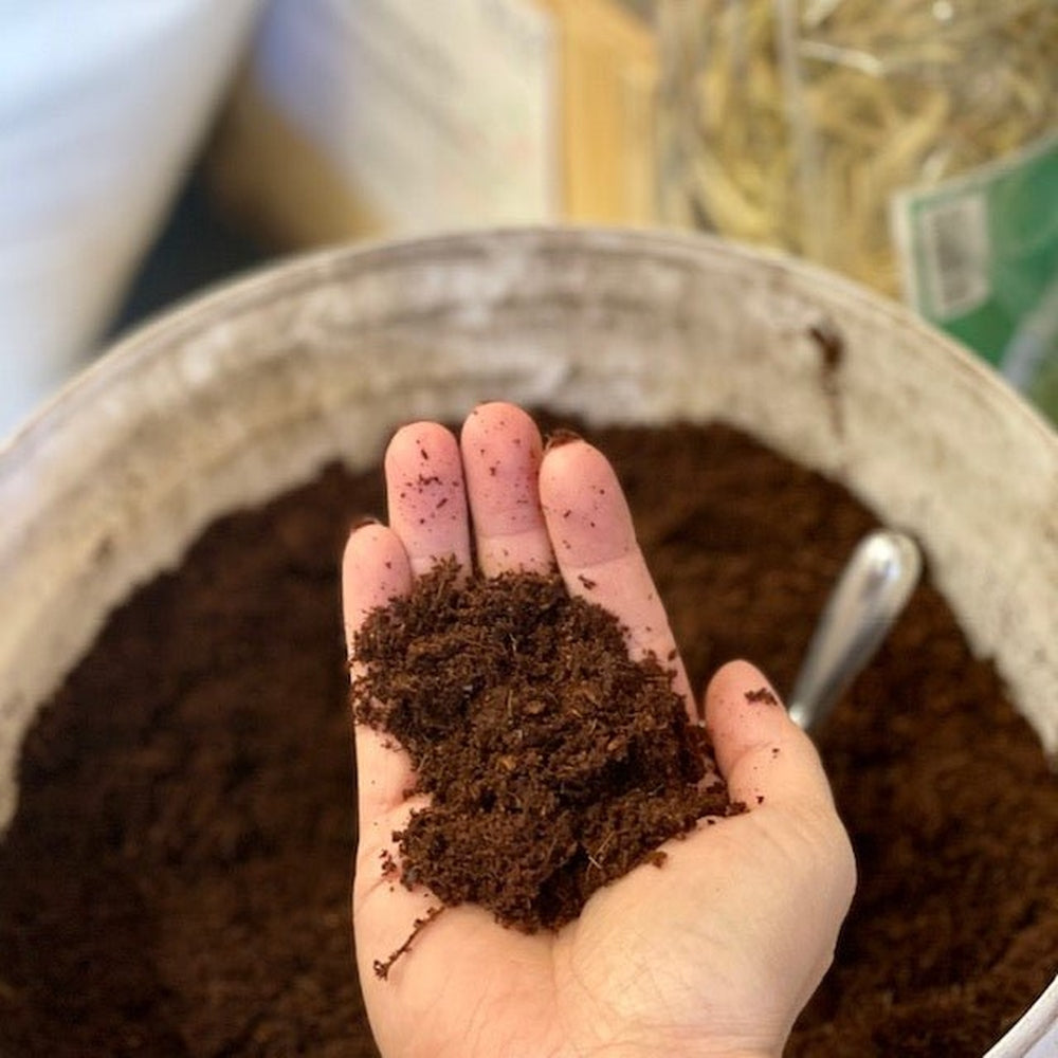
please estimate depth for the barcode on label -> around 776 mm
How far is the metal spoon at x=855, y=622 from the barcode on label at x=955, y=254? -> around 172 mm
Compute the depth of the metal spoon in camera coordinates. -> around 689 mm
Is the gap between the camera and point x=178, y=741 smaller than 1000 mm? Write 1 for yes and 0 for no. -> 1
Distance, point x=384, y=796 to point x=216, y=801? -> around 114 mm
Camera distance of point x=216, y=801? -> around 698 mm
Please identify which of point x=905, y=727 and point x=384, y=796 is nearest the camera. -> point x=384, y=796
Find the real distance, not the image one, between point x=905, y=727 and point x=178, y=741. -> around 255 mm
